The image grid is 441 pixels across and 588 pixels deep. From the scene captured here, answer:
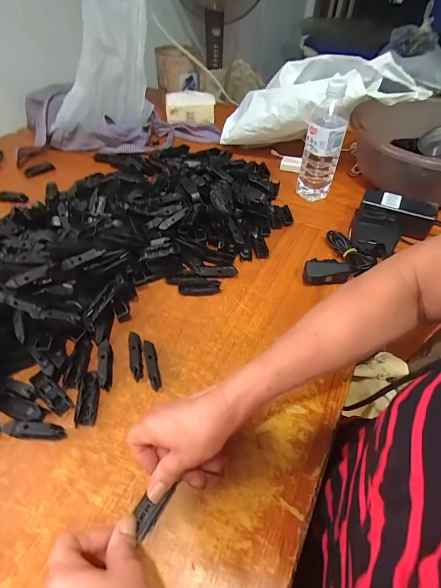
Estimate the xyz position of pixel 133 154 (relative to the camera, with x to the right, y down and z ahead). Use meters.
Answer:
(-0.216, -0.346, 0.789)

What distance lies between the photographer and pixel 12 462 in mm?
344

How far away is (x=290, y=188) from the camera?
2.329ft

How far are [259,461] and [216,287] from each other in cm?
25.2

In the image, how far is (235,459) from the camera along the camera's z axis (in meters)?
0.352

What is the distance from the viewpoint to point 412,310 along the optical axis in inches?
11.79

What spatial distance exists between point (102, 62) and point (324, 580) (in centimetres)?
95.2

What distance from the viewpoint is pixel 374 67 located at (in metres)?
0.583

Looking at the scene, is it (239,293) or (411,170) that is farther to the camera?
(411,170)

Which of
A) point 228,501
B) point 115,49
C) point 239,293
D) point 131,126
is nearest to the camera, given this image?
point 228,501

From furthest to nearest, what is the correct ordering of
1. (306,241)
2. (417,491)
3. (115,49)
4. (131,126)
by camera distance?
(131,126), (115,49), (306,241), (417,491)

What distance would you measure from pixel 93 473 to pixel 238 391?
0.619ft

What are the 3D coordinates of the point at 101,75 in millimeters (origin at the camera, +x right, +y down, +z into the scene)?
(-273, -499, 729)

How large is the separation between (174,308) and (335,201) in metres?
0.417

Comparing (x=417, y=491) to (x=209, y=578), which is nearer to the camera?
(x=417, y=491)

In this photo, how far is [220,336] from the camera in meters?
0.453

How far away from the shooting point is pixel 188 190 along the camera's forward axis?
0.597 m

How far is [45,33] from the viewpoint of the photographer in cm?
74.7

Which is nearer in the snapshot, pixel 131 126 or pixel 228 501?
pixel 228 501

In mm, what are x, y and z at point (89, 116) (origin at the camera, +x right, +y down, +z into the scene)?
(-304, -411, 735)

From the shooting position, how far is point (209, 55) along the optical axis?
1.430 meters

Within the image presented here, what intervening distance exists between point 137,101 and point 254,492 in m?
0.867

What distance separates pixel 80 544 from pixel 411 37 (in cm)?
209.2
